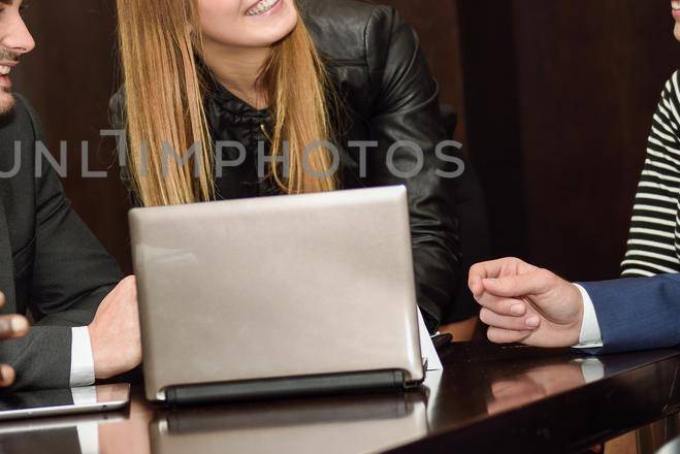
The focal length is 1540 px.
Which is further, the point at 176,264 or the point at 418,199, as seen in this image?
the point at 418,199

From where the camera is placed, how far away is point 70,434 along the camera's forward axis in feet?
4.93

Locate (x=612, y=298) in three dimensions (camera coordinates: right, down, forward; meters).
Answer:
(0.34, 0.09, 1.94)

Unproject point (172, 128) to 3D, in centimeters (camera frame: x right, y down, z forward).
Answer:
(-30, -18, 274)

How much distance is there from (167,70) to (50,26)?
215cm

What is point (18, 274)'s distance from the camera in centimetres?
256

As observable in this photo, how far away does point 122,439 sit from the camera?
1451mm

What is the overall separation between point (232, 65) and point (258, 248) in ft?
4.34

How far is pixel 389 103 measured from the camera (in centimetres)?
289

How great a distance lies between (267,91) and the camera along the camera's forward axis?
114 inches

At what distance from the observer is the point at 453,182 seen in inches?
121

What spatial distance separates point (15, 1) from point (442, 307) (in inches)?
35.2

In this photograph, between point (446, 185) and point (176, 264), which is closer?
point (176, 264)

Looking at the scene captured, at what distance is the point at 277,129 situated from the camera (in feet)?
9.10

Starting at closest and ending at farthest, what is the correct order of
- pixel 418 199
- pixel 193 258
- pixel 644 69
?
pixel 193 258, pixel 418 199, pixel 644 69

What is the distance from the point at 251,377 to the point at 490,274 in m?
0.41

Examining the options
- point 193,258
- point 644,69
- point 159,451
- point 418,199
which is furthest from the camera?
point 644,69

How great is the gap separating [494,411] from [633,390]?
307 millimetres

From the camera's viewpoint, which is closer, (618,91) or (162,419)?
(162,419)

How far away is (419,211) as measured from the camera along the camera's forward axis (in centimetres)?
265

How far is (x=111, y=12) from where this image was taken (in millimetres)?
4696

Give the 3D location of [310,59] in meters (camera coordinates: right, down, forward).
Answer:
(-0.05, -0.31, 2.82)

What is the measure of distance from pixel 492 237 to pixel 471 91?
0.41 metres
